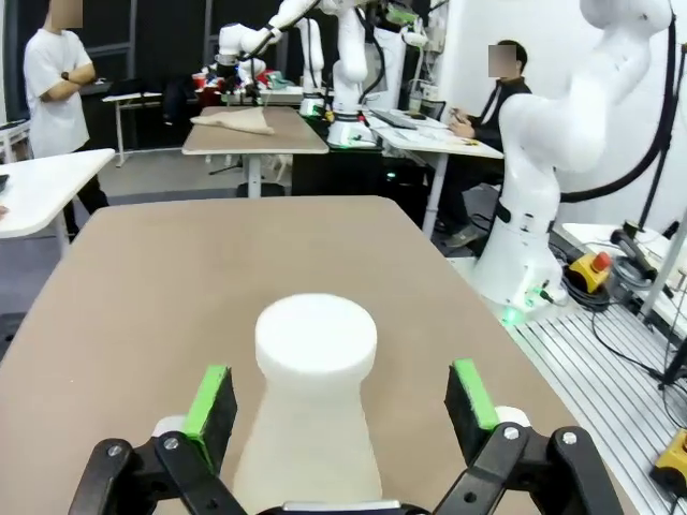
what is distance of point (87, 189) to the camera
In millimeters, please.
1837 millimeters

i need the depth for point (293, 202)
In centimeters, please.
72.5 centimeters

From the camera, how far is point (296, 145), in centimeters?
155.5 centimeters

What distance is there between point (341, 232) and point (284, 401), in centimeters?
49.0 centimeters

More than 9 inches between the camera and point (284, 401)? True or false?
false

